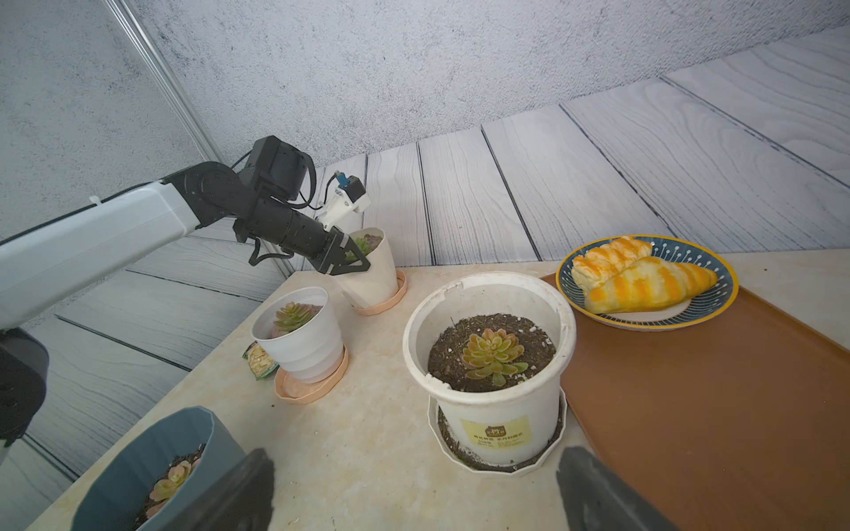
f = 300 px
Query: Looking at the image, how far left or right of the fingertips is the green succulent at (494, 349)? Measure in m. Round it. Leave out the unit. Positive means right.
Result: +0.07
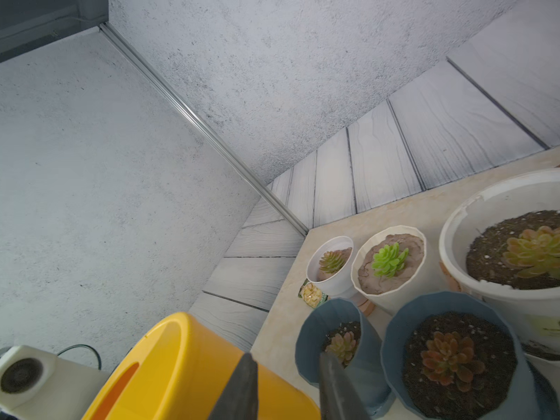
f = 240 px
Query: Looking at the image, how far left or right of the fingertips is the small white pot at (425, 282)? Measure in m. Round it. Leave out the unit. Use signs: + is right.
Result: +0.19
